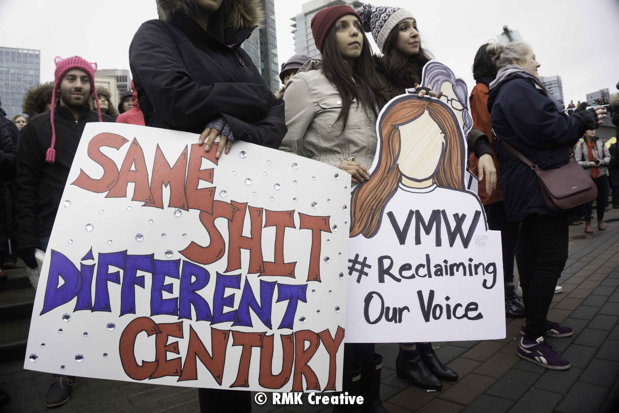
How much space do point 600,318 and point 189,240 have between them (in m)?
3.19

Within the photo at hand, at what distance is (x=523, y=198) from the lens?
2.37 metres

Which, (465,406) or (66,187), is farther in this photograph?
(465,406)

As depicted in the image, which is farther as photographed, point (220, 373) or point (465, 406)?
point (465, 406)

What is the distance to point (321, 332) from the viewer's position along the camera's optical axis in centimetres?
130

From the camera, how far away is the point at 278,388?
1.25 meters

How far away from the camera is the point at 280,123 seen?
148 cm

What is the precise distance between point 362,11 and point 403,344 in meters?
1.89

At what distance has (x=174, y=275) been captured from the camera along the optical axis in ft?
3.97

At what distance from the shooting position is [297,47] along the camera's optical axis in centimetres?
207

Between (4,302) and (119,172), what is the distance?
3199mm

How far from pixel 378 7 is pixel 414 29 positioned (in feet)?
0.80

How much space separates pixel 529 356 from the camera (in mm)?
2369

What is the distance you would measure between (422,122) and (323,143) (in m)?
0.44

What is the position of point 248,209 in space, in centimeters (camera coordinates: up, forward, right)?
(-1, 130, -19)

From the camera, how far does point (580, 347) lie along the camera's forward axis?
2541 millimetres

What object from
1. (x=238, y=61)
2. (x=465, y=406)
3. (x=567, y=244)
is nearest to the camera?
(x=238, y=61)

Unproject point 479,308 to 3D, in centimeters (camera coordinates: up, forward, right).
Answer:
(-41, 163, 69)

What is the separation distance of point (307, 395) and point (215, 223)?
1.23 metres

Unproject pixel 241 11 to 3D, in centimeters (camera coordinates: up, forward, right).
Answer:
(77, 160, -27)

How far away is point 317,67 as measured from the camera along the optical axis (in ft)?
6.21

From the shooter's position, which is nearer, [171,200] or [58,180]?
[171,200]

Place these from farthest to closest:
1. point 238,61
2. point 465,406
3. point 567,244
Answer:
point 567,244 > point 465,406 > point 238,61
